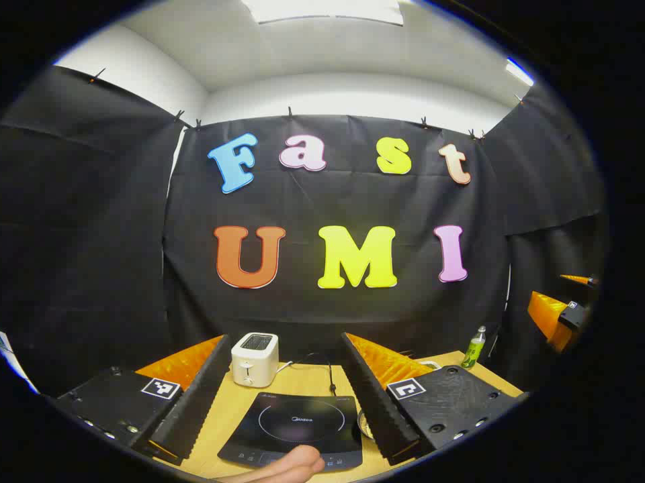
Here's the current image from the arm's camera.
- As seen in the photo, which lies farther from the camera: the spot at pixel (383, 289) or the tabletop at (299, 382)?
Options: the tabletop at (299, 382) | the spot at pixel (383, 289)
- the spot at pixel (383, 289)
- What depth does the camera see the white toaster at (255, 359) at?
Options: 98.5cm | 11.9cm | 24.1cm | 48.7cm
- 48.7cm
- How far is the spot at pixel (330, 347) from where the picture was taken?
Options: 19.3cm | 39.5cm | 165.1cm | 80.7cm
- 80.7cm
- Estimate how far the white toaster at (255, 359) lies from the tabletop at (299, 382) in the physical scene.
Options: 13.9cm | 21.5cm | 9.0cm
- 21.5cm
